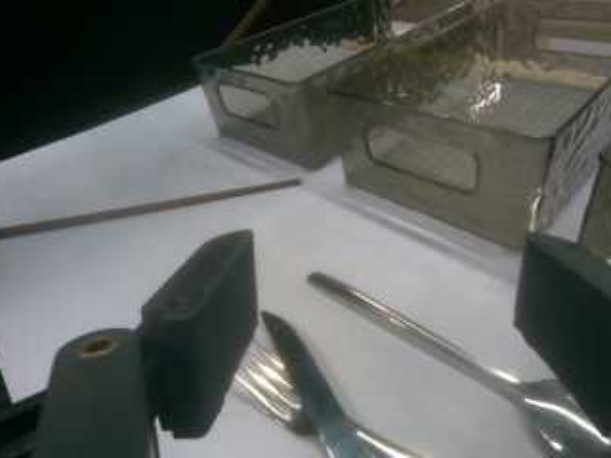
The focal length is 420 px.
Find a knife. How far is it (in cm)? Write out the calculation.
Pixel: (331, 420)
Opposite edges: (297, 394), (326, 378)
Size in pixels = √((326 − 297)² + (394 − 378)²) = 33 px
Real size ≈ 1.4 cm
Depth = focal length × real size / size in pixels = 420 × 1.4 / 33 = 17.8 cm
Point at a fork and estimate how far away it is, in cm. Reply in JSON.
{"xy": [260, 376], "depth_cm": 20.5}
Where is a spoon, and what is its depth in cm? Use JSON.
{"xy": [541, 397], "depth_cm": 18.0}
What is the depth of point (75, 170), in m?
0.411
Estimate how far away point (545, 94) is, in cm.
40.8
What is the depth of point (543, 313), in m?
0.090
